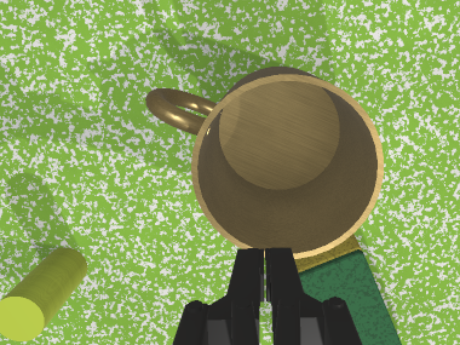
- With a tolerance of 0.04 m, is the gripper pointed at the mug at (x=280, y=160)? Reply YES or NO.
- YES
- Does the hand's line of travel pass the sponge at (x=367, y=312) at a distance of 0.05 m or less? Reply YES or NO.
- NO
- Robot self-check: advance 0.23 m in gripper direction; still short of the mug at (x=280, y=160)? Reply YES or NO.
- NO
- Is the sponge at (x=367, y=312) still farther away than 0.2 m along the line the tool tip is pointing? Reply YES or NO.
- NO
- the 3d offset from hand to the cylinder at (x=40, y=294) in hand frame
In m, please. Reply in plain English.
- The displacement from the fingertips to the cylinder at (x=40, y=294) in the end-effector frame is 0.140 m left, 0.059 m down and 0.071 m forward.
